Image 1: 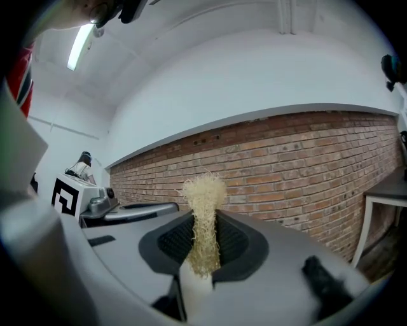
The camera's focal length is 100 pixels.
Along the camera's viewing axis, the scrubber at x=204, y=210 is 3.6 inches out.
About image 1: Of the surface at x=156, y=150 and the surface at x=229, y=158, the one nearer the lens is the surface at x=229, y=158.
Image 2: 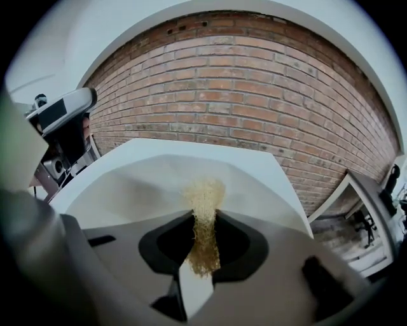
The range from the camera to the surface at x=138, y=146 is 17.6 inches.
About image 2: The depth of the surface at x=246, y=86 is 14.1 inches.
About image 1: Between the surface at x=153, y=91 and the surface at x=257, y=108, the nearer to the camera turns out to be the surface at x=257, y=108.
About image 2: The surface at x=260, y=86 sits 13.3 inches from the camera.
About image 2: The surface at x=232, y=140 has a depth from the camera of 20.5 inches.
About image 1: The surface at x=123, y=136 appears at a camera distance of 48.5 inches.
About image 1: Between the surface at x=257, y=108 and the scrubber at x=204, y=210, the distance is 25.5 inches.
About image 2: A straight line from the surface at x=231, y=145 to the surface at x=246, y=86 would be 12.3 inches long.
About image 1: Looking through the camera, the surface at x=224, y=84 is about 24.4 inches away.
